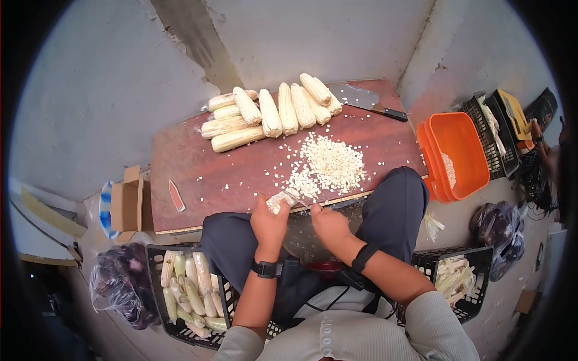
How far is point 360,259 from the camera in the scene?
325 millimetres

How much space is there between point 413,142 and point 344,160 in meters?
0.288

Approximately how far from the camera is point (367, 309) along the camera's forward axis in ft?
0.978

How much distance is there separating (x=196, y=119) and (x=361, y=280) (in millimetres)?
702

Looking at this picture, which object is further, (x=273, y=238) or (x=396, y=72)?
(x=396, y=72)

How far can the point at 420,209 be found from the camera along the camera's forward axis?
1.297 feet

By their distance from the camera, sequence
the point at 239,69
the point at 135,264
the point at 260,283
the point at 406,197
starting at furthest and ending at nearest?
the point at 135,264
the point at 239,69
the point at 406,197
the point at 260,283

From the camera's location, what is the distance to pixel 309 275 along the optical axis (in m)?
0.469

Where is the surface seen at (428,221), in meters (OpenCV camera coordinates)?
(0.697, 0.199, 0.712)

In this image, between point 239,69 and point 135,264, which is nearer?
point 239,69

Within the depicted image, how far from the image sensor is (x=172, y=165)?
1.823 feet

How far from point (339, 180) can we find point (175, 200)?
52.1 centimetres

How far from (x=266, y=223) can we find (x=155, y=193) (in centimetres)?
47.0

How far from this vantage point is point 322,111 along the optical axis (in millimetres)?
512

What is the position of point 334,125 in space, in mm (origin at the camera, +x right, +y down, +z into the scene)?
(142, -177, 550)

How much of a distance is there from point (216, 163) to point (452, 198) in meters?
0.775

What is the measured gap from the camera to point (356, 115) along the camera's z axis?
0.549 meters

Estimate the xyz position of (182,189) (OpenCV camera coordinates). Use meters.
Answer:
(-0.351, 0.024, 0.535)

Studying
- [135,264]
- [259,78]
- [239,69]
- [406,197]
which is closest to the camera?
[406,197]

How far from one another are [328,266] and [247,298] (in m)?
0.334

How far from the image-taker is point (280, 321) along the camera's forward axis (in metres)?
0.395

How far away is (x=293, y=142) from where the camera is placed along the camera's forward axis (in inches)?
21.40
